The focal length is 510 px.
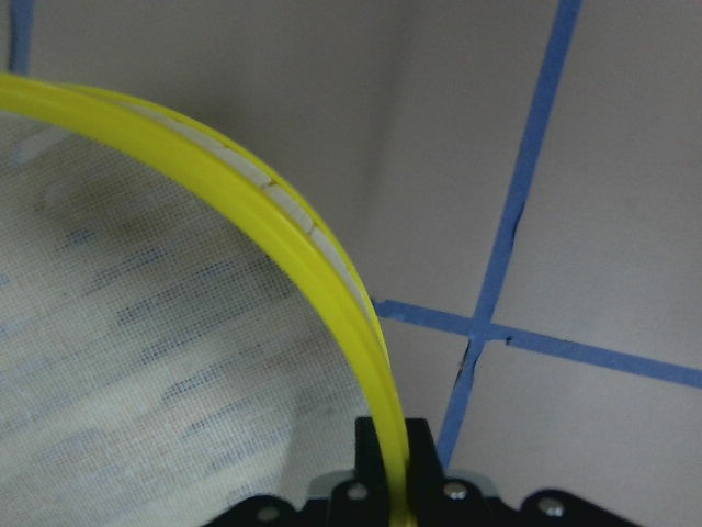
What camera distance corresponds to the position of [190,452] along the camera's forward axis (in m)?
0.161

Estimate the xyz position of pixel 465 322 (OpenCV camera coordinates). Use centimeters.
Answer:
(5.4, 3.1, 25.6)

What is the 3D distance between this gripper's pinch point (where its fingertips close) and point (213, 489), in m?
0.060

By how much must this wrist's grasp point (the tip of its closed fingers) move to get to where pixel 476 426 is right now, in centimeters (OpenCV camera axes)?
(5.2, 2.8, 10.9)

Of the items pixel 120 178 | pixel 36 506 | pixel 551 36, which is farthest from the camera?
pixel 551 36

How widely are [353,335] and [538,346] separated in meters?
0.170

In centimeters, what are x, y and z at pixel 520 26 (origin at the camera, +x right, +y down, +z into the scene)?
(7.3, -10.4, 22.6)

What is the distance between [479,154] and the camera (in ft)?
0.782

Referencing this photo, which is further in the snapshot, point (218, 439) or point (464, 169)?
point (464, 169)

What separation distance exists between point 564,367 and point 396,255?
107mm

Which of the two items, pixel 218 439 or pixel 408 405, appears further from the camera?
pixel 408 405

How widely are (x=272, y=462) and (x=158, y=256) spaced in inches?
2.93

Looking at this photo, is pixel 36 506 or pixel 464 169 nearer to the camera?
pixel 36 506

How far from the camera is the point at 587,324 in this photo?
25.8 centimetres

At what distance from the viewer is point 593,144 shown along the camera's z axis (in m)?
0.239

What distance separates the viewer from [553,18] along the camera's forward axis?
226mm

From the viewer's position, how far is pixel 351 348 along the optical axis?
12.1 centimetres

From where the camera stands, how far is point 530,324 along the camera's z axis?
0.258 meters

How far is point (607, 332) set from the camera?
259mm

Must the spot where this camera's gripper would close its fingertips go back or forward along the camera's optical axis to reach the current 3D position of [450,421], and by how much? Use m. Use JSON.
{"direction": "forward", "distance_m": 0.108}

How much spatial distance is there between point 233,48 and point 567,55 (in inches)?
5.94

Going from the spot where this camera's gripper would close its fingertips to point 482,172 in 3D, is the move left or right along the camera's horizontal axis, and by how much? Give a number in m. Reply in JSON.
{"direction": "right", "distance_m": 0.048}

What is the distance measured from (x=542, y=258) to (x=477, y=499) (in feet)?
0.534

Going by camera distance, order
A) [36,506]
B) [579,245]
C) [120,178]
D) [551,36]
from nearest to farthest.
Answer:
1. [120,178]
2. [36,506]
3. [551,36]
4. [579,245]

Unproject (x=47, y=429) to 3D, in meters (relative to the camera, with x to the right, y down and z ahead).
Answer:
(-0.097, 0.053, 0.158)

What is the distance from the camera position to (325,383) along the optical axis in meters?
0.154

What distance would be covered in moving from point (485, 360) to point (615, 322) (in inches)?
2.72
